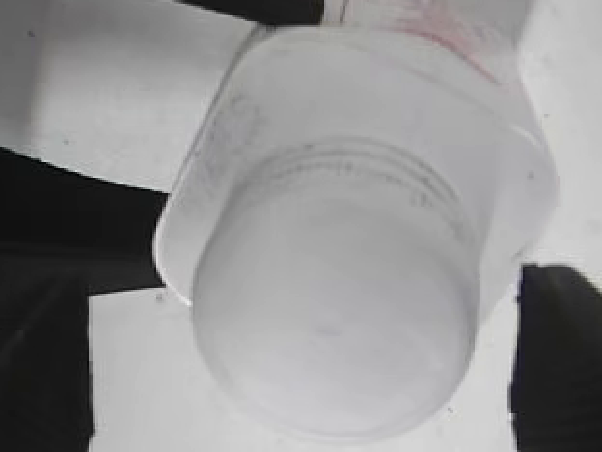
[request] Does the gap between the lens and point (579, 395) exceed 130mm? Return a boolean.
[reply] false
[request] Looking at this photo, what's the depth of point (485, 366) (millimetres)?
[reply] 272
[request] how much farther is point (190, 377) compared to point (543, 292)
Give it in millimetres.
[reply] 181
